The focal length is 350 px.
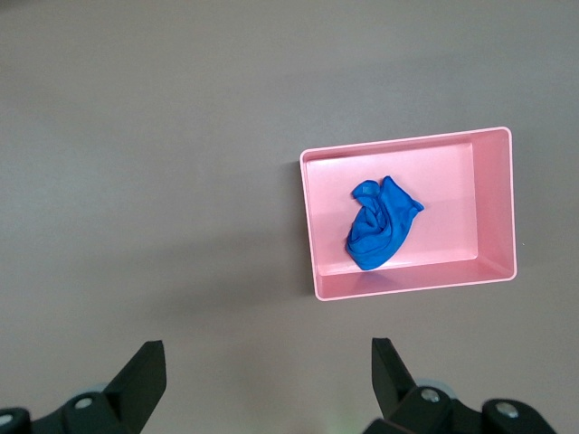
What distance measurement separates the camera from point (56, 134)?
62.7 cm

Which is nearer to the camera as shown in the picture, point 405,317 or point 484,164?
point 484,164

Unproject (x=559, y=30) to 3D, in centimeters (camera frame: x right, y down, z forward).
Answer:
(44.7, -31.5, 58.1)

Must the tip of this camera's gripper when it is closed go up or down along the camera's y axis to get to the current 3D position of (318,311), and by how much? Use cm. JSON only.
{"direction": "down", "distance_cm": 11.7}

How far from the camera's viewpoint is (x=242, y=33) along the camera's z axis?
59.4 cm

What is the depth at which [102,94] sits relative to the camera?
2.016ft

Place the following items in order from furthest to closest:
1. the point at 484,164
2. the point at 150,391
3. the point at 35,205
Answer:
the point at 35,205, the point at 484,164, the point at 150,391

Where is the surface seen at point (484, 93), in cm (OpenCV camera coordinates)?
(33.3, -21.6, 59.9)

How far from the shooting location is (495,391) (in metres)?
0.681

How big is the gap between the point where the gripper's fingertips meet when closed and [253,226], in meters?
0.485

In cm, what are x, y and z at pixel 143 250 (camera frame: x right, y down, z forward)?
(-27.8, 6.1, 65.5)

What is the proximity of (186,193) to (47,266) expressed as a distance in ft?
1.017

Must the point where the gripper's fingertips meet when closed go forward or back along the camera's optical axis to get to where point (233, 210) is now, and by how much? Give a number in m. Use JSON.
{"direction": "forward", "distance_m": 0.476}

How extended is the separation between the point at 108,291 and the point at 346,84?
58.5 cm

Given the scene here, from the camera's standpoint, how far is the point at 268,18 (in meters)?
0.589

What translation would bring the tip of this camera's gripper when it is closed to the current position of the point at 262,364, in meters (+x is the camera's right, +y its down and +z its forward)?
(-0.046, 0.227, 0.519)

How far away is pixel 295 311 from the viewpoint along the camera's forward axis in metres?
0.666

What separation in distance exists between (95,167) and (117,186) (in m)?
0.052

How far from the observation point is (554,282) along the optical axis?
0.645 metres

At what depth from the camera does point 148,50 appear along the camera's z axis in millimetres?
602

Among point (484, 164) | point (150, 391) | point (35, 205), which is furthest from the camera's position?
point (35, 205)

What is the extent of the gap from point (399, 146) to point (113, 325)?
635 millimetres

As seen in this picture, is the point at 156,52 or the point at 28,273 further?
the point at 28,273

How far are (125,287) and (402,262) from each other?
526 millimetres

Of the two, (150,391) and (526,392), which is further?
(526,392)

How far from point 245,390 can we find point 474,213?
553 mm

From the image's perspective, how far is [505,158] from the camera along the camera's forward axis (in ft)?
1.756
